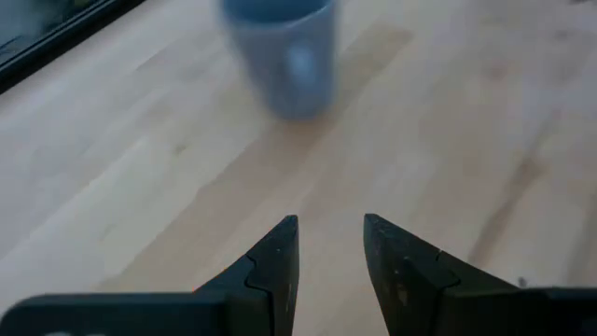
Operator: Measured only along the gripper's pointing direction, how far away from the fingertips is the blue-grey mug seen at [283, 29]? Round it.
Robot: The remaining forward travel before the fingers are even with the blue-grey mug seen at [283, 29] is 11 cm.
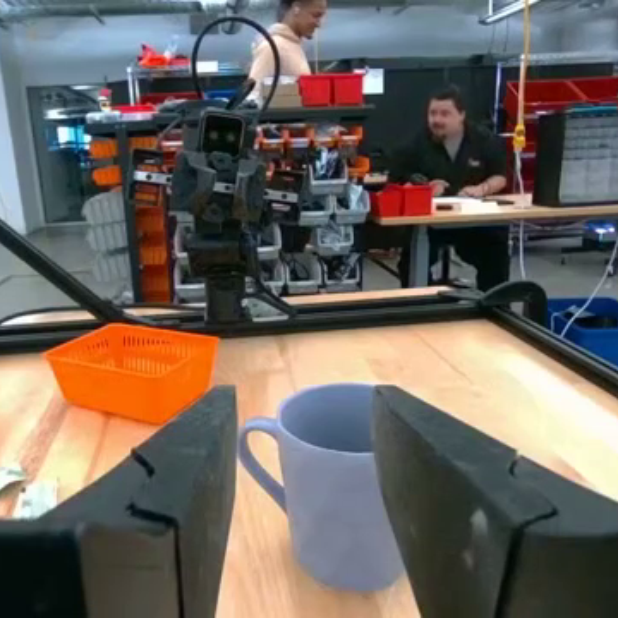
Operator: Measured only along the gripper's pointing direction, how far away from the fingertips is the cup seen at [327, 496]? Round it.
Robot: The remaining forward travel before the fingers are even with the cup seen at [327, 496] is 15 cm.
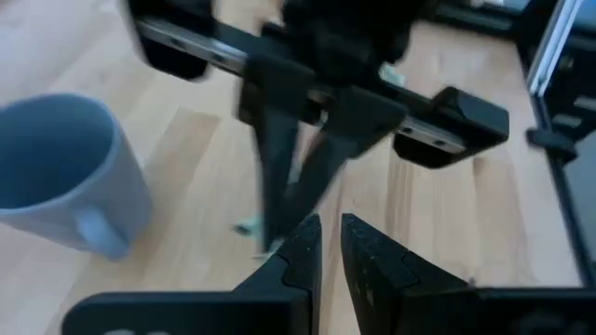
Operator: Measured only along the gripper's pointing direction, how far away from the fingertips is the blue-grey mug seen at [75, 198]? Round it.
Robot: The remaining forward travel before the fingers are even with the blue-grey mug seen at [75, 198] is 5 cm.
